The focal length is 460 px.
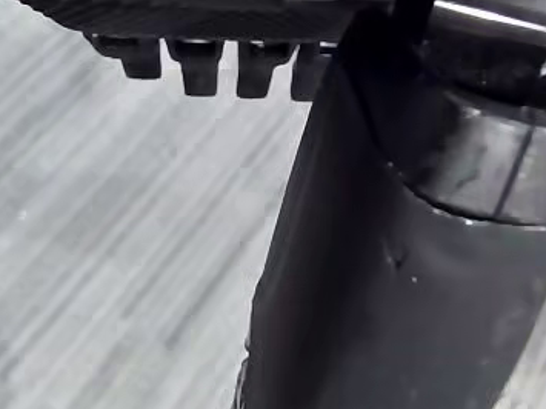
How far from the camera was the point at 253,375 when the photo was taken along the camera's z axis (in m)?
0.091

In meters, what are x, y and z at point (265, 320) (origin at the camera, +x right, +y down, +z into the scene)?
(-0.002, 0.022, 0.088)

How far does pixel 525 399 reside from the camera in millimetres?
1044

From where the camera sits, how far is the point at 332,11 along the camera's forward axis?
0.229 feet

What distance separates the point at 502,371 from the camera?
70mm

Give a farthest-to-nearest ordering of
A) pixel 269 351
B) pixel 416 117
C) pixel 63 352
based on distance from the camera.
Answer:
pixel 63 352 → pixel 269 351 → pixel 416 117

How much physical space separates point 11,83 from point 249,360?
0.597 meters

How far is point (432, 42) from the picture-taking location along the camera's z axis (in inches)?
2.38

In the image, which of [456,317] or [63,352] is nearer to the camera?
[456,317]

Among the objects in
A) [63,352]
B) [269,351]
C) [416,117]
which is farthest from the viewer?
[63,352]

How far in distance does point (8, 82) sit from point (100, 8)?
1.942 ft

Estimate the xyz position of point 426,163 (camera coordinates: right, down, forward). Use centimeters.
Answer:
(2.0, -0.5, 6.1)

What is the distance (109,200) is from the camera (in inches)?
24.63

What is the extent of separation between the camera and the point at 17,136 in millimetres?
568

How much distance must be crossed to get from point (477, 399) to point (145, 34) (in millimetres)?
82

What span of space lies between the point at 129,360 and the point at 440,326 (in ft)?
2.164

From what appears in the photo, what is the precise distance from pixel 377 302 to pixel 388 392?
0.054 feet

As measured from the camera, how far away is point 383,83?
2.48 inches

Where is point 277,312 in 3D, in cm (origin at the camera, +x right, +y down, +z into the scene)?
(0.1, 1.9, 8.4)

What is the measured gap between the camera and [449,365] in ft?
0.237

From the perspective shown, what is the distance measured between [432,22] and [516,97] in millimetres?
15

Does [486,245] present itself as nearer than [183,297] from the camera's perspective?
Yes

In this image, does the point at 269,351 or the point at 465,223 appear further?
the point at 269,351
